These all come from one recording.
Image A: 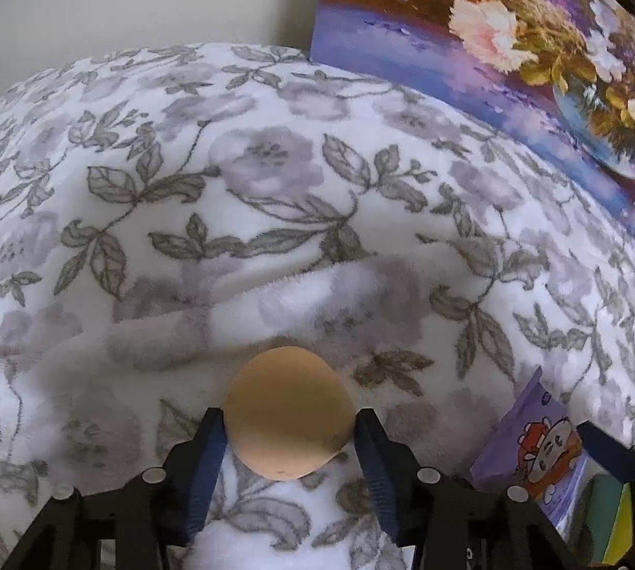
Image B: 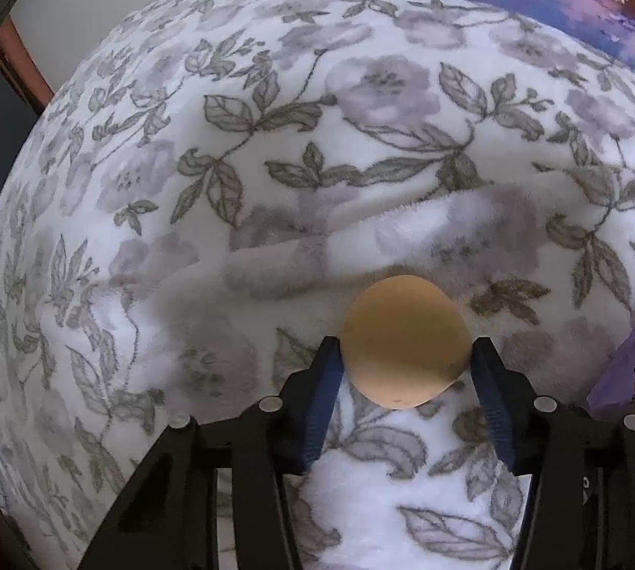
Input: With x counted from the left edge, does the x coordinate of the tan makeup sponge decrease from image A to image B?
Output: no
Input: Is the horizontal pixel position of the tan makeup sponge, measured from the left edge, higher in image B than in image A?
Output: yes
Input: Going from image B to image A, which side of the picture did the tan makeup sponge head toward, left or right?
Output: left
